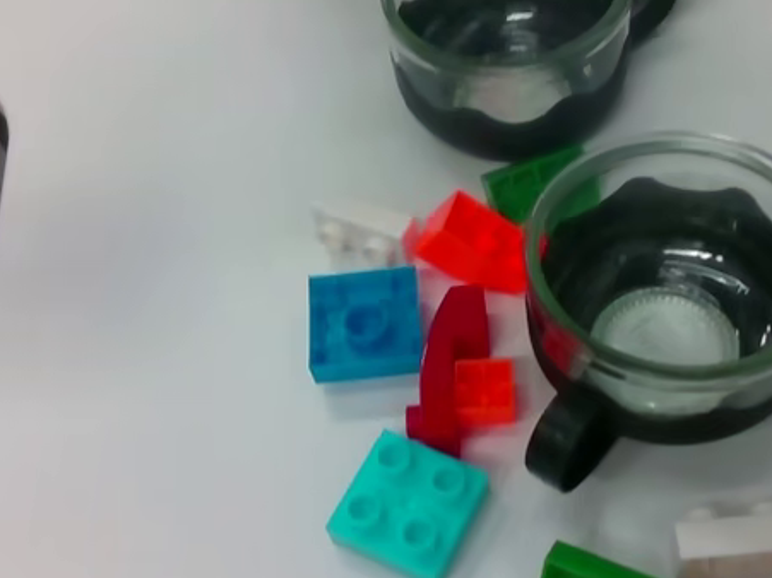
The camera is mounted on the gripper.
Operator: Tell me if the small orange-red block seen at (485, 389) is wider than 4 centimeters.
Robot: no
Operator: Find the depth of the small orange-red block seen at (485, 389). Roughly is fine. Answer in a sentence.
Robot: Judging by eye, the small orange-red block seen at (485, 389) is 28 centimeters from the camera.
